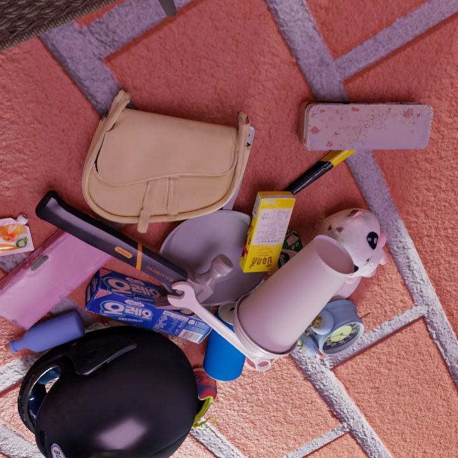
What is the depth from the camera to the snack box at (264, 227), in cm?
97.3
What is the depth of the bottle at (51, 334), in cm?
100.8
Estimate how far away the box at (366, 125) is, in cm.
93.2
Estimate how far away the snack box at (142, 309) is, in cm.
103.1
